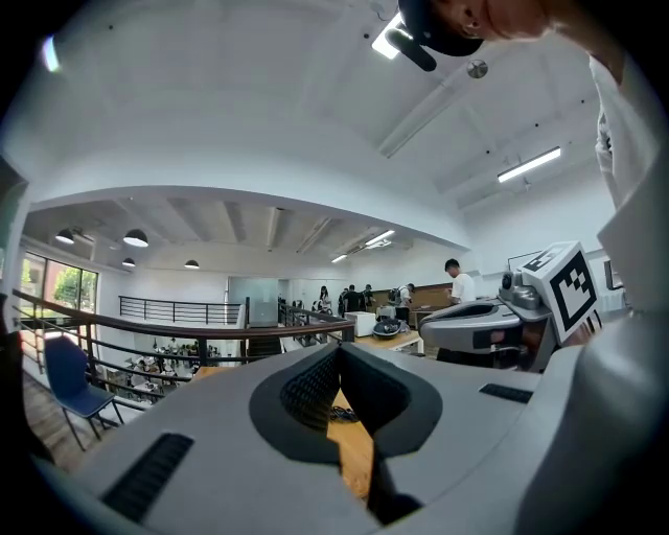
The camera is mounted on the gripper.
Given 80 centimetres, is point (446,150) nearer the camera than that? No
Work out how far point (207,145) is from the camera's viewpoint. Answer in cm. 107.8
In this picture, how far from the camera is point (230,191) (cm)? 114.8
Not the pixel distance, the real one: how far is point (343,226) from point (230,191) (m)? 3.847
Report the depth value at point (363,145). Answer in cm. 202.8
